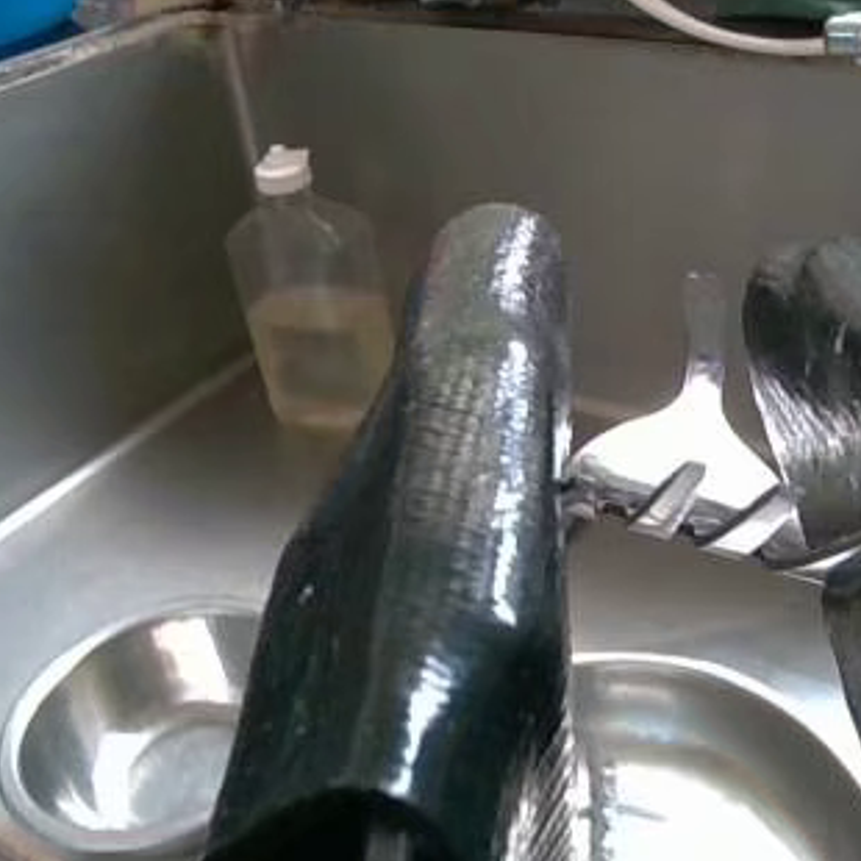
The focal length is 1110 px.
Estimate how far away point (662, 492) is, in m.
0.086
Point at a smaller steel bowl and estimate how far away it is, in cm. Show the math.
Position in the image: (140, 745)
Edge pixels: (91, 851), (143, 621)
Span in the image = sqrt((143 - 91)**2 + (851 - 621)**2) = 236 px
Actual span ~ 9.7 cm
Distance from the camera = focal length * actual span / span in the image = 1110 * 9.7 / 236 = 45.6 cm
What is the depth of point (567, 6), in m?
0.559
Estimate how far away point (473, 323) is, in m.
0.074
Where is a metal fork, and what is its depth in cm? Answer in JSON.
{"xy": [692, 481], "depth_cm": 8.9}
